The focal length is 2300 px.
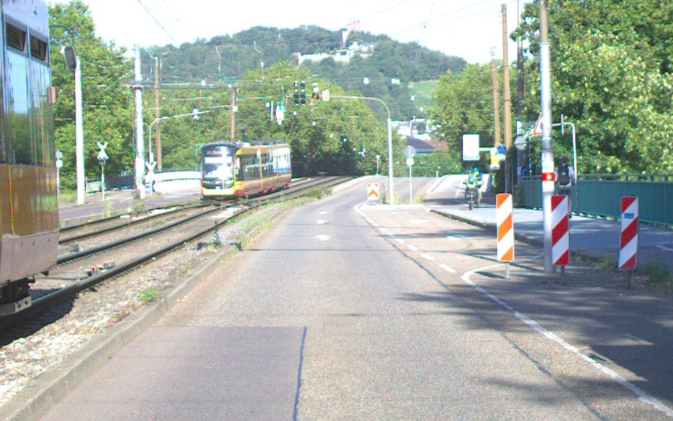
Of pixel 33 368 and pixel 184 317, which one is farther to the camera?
pixel 184 317

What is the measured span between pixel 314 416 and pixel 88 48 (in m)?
11.0

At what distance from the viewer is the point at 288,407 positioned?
1500 cm

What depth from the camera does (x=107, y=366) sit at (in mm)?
17621

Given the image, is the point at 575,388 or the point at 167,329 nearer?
the point at 575,388

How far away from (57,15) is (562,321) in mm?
6180

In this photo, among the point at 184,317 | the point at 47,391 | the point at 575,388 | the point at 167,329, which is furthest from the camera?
the point at 184,317

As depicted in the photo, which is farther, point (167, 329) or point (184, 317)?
point (184, 317)

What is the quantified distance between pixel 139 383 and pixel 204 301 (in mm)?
10635

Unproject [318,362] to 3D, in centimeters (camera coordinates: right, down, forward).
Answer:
(-15, 124, 1881)

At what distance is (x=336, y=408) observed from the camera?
15.0m

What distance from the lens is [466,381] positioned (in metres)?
17.1

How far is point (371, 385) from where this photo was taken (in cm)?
1676

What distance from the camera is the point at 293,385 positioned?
1671 cm

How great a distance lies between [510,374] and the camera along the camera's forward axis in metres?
17.7

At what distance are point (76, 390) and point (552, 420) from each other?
331cm

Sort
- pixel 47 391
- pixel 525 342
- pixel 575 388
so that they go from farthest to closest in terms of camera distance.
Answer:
pixel 525 342, pixel 575 388, pixel 47 391

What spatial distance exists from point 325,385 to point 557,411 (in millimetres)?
2283

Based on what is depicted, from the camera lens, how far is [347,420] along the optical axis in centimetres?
1438

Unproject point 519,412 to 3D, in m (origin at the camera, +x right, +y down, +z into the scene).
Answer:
(1.19, 1.30, 14.90)

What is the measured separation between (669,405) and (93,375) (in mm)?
4209

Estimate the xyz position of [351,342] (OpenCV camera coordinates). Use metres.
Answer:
(0.13, 1.18, 20.83)

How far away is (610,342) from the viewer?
20.9 meters
